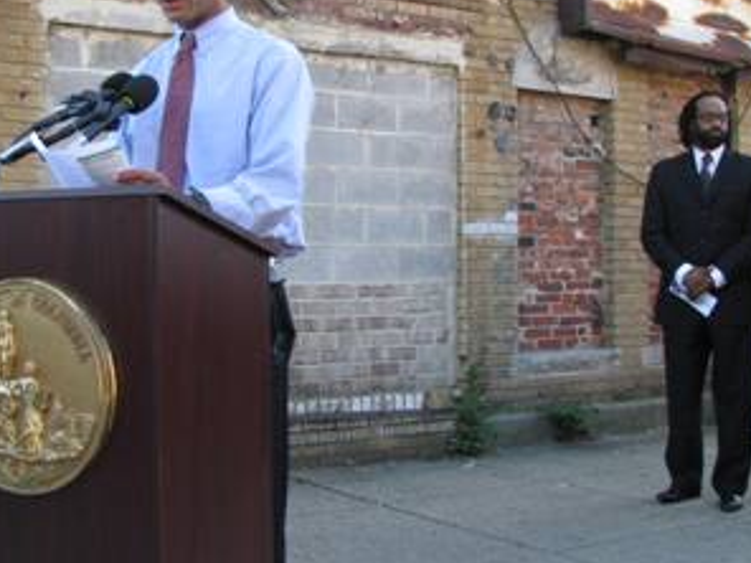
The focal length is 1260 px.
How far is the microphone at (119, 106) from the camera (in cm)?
261.5
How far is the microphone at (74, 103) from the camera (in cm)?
265.2
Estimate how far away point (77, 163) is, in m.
2.545
